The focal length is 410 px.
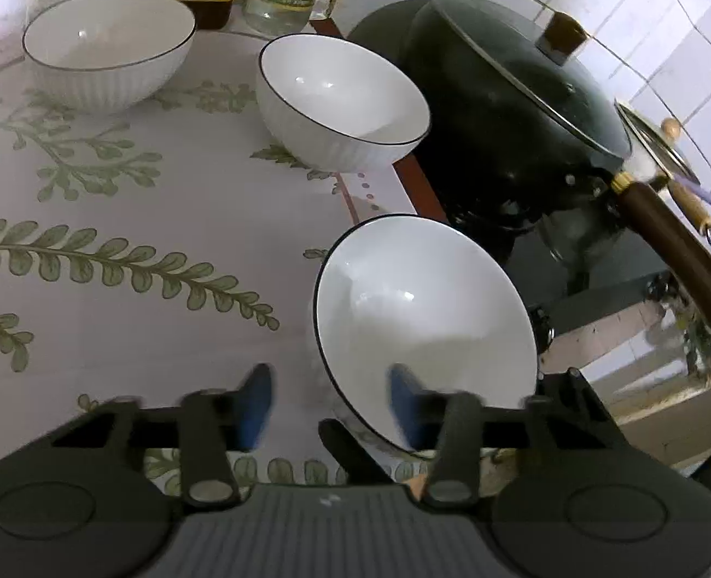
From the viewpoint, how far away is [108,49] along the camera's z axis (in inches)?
8.55

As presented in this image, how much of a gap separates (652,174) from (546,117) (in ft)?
1.371

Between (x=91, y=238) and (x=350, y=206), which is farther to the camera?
(x=350, y=206)

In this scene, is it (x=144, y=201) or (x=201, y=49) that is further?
(x=201, y=49)

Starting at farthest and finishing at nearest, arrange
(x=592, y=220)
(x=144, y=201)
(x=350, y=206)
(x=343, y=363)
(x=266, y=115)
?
(x=592, y=220)
(x=350, y=206)
(x=266, y=115)
(x=144, y=201)
(x=343, y=363)

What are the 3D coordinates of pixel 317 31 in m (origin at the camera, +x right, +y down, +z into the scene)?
(-0.035, -0.268, 0.366)

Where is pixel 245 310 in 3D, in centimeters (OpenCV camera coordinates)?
(-5.6, 1.1, 20.3)

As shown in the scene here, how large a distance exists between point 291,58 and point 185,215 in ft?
0.427

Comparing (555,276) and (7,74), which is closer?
(7,74)

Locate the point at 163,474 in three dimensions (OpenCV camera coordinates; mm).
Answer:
(-81, 81, 150)

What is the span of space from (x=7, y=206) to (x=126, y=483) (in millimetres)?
207

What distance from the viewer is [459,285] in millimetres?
205

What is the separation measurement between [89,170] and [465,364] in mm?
238

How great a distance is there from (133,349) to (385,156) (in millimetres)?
172

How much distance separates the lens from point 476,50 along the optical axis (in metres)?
0.258

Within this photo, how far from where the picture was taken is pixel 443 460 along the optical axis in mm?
70

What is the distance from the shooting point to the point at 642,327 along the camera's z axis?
2.193ft

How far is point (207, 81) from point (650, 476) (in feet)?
1.092

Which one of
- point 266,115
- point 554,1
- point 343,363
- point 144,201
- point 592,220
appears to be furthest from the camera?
point 592,220

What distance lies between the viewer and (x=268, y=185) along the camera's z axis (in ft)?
0.808

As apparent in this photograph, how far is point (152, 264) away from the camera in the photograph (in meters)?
0.192

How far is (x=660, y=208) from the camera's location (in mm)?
220

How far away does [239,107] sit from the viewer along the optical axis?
0.269 meters
